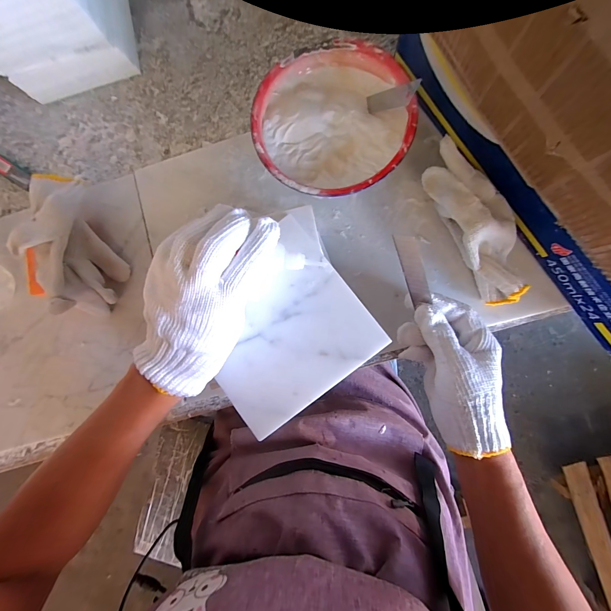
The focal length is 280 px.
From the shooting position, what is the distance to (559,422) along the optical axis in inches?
38.30

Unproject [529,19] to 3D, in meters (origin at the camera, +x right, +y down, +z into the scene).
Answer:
(0.143, -0.183, 0.179)

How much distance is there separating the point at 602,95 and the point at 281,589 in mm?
364

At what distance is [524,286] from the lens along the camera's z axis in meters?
0.26

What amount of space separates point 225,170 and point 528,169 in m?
0.32

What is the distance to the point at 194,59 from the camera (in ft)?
1.24

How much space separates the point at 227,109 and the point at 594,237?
41.6 cm

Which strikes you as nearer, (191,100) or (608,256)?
(608,256)

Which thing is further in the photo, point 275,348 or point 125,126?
point 125,126

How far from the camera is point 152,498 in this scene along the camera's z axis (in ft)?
1.63

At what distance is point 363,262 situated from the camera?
32.4 centimetres

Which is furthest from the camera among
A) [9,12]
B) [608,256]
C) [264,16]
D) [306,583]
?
[264,16]

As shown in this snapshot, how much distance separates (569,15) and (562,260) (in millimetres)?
194

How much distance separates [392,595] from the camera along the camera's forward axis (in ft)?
0.63

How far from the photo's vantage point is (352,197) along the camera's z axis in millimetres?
333

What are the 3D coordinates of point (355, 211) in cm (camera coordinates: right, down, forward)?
(5.9, -11.1, 33.1)

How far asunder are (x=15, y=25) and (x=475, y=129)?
0.51 m

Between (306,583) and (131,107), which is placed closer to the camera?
(306,583)

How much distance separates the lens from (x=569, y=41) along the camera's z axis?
0.549 feet

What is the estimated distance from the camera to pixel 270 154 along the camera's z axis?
0.999ft

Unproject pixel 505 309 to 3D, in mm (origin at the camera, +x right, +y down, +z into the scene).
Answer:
(221, 4, 311)

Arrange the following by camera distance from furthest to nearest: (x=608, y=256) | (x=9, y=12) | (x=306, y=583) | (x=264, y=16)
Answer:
(x=264, y=16) → (x=9, y=12) → (x=608, y=256) → (x=306, y=583)

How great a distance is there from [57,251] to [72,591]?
1.56 metres
